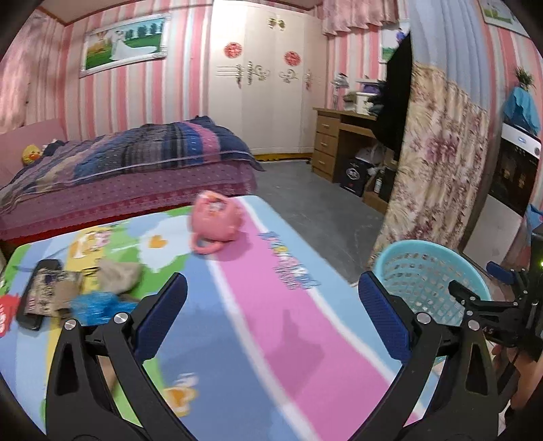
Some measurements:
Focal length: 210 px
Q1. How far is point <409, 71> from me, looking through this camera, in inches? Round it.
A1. approximately 30 in

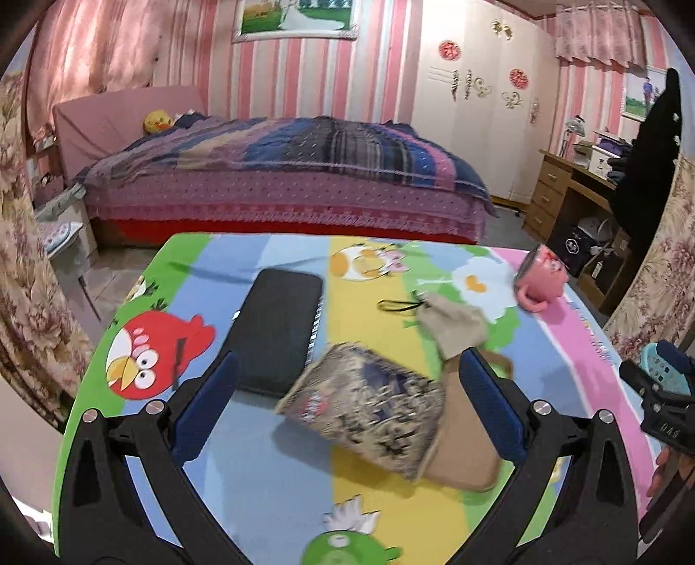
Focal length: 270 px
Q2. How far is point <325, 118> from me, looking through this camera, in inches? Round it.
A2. approximately 90 in

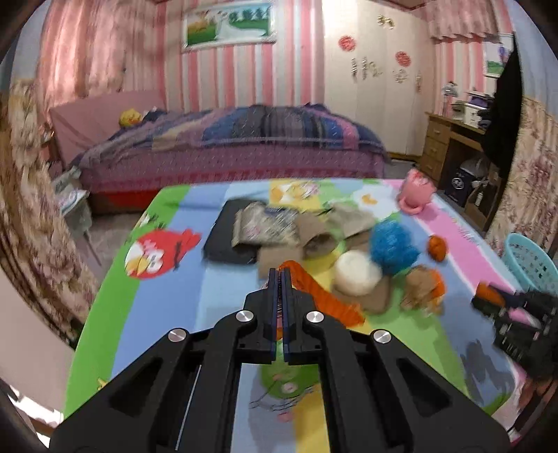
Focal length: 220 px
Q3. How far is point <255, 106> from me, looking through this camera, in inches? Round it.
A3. approximately 94 in

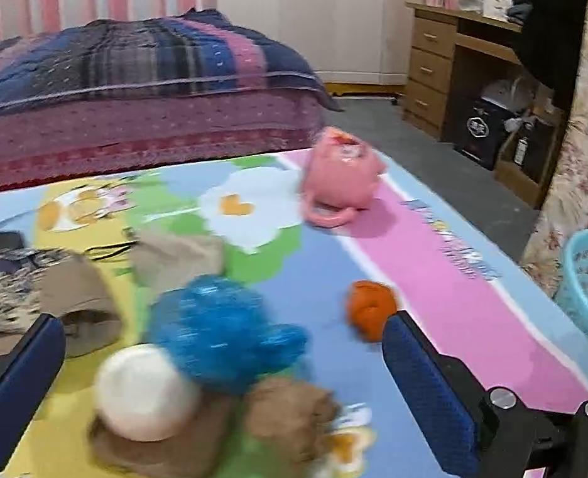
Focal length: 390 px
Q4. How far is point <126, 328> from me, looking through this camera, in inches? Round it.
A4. approximately 10 in

